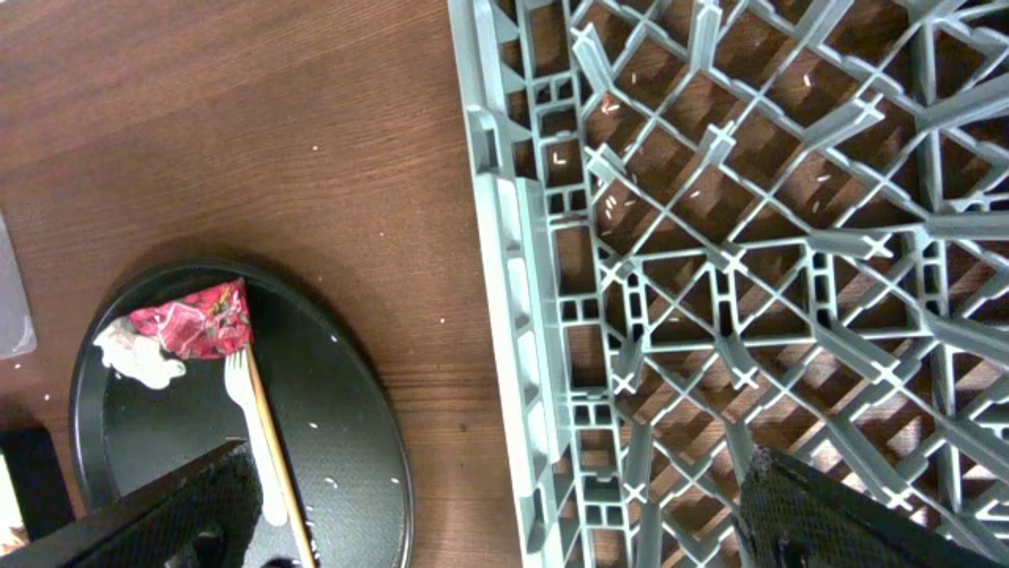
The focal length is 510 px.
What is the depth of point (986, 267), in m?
0.257
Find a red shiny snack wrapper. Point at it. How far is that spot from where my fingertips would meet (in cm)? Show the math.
Where the fingertips would meet: at (498, 470), depth ≈ 9.5 cm
Red shiny snack wrapper: at (197, 325), depth ≈ 41.2 cm
Forward = object depth − fingertip depth = 41.2 − 9.5 = 31.7 cm
Right of the fingertips ≈ -24.5 cm
Down from the fingertips ≈ 0.1 cm
Distance = √(forward² + right² + down²) = √(31.7² + (-24.5)² + 0.1²) = 40.1 cm
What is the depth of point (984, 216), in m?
0.246
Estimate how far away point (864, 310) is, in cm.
27.5
